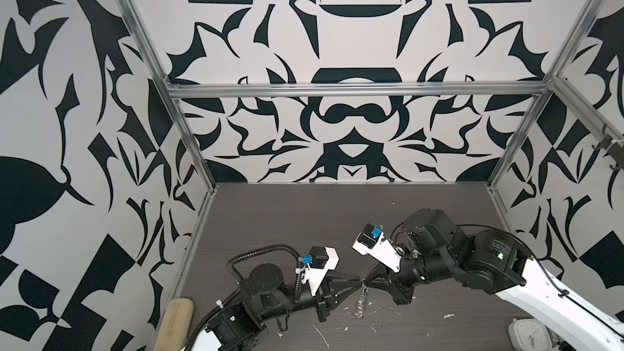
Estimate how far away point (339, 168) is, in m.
1.218
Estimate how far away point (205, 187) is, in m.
1.256
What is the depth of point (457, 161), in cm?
119.2
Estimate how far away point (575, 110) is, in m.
0.815
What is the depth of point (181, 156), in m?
1.078
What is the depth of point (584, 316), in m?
0.397
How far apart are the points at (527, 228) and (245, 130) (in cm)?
107.5
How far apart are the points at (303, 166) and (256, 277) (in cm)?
76.9
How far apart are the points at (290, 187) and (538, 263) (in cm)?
98.7
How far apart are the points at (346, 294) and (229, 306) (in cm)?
22.1
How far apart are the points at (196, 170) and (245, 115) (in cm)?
32.8
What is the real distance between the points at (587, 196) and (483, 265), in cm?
63.3
